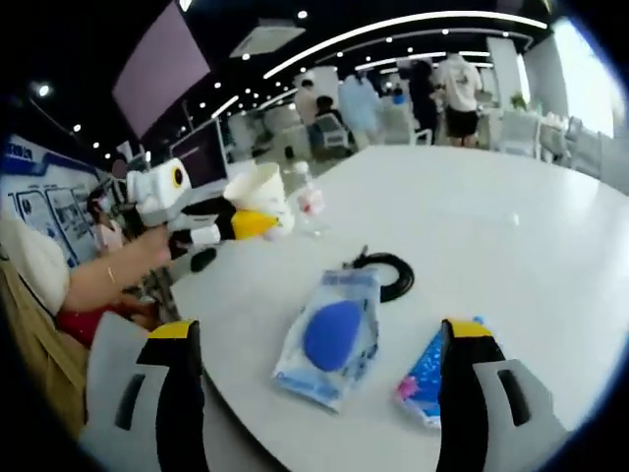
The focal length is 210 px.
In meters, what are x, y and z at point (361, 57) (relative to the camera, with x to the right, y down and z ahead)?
(1.015, -4.190, 3.628)

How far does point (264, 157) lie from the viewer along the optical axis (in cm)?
480.8

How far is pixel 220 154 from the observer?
2.014 ft

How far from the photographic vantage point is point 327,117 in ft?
8.57

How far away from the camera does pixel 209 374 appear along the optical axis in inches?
9.88

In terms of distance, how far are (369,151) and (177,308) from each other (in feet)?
3.51

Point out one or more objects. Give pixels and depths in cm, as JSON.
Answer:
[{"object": "blue oval sponge", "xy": [331, 337], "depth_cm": 26.0}]

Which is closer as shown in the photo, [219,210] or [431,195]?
[219,210]

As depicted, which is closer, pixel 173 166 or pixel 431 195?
pixel 173 166

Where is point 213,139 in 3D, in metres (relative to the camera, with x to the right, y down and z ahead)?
(-0.360, -0.319, 0.600)

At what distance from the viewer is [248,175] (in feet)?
0.81

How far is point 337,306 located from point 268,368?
0.464ft

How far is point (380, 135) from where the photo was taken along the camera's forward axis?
7.670 feet

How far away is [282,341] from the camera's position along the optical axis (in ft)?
0.94

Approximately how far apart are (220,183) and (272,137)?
15.489 ft

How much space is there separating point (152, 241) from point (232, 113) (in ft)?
17.77

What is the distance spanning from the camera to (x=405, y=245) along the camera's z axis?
1.267 feet
